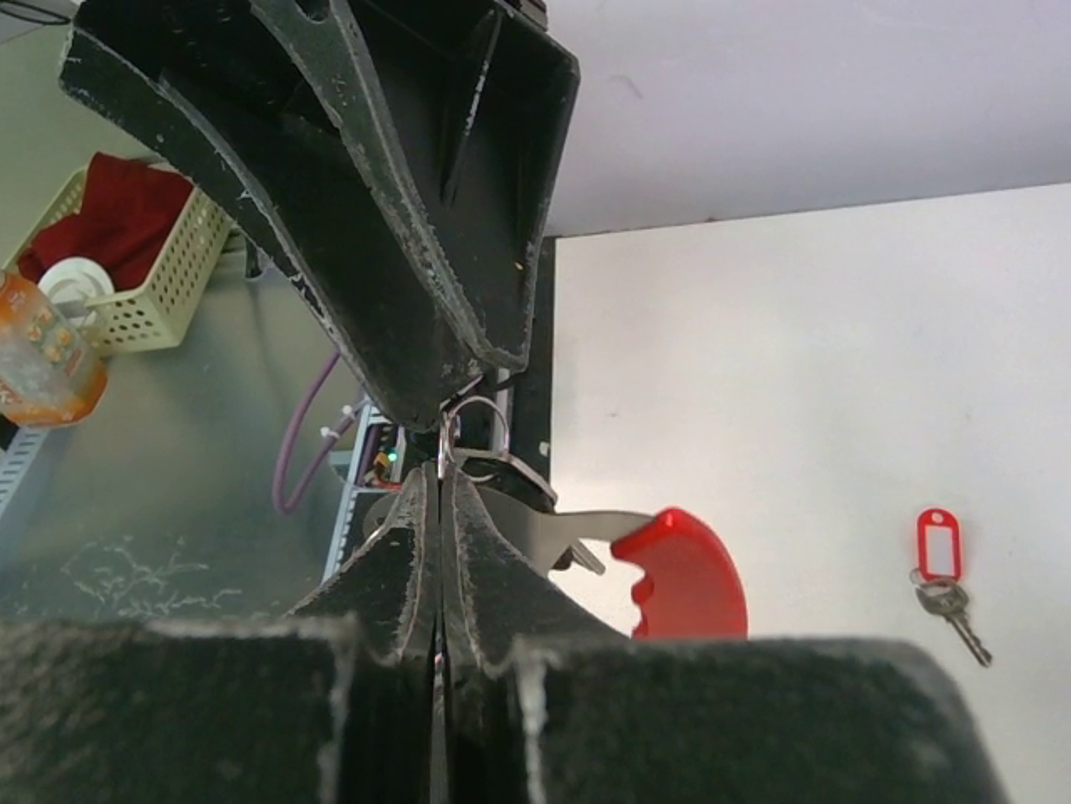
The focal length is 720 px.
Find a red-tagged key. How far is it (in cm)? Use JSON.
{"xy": [936, 526], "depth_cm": 45.0}
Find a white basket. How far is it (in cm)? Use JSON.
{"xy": [148, 310], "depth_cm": 70.7}
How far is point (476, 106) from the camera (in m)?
0.151
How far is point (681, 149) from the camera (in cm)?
71.0
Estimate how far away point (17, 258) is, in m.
0.788
